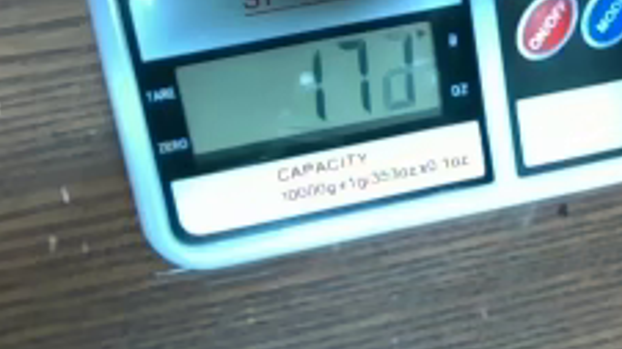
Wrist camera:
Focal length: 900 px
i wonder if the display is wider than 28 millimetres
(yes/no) no
